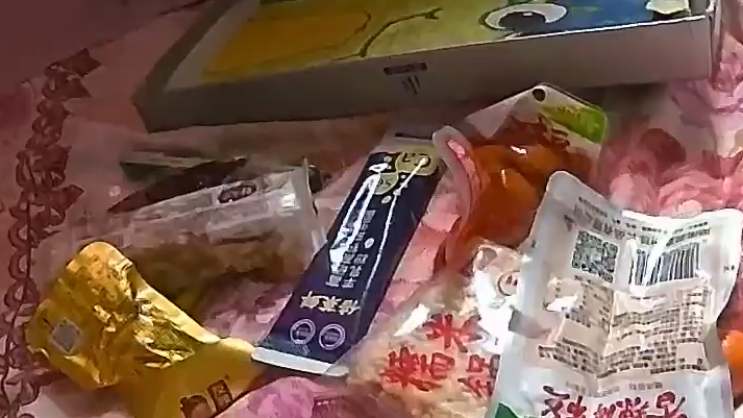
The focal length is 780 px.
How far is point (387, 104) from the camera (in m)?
0.433
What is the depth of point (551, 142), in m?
0.393
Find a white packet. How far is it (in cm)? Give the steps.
Pixel: (611, 358)
Endpoints: (504, 346), (733, 395)
Apparent span = sqrt((733 - 504)^2 + (395 - 346)^2) = 234 px
Actual span: about 8.8 cm
Depth = focal length * actual span / apparent span = 780 * 8.8 / 234 = 29.3 cm
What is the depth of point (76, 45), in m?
0.603
